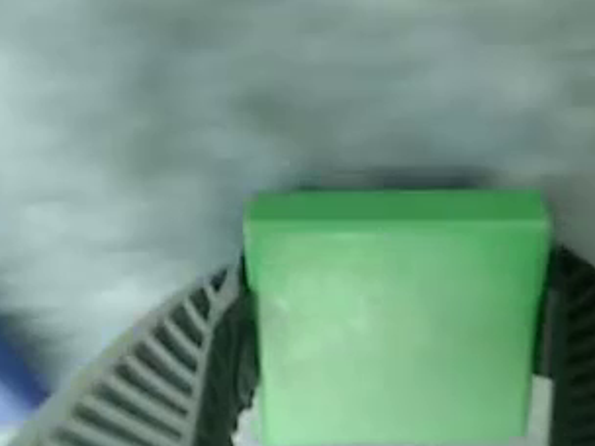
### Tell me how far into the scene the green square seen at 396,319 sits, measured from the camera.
I'd say 4.4in.

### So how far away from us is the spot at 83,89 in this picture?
About 4.1in from the camera.

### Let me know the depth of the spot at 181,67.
Somewhere near 4.1in.

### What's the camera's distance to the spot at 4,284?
4.8in or so.

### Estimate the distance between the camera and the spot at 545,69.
About 4.0in from the camera.

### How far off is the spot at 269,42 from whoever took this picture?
Estimated at 4.0in.

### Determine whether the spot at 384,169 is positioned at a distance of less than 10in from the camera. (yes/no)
yes

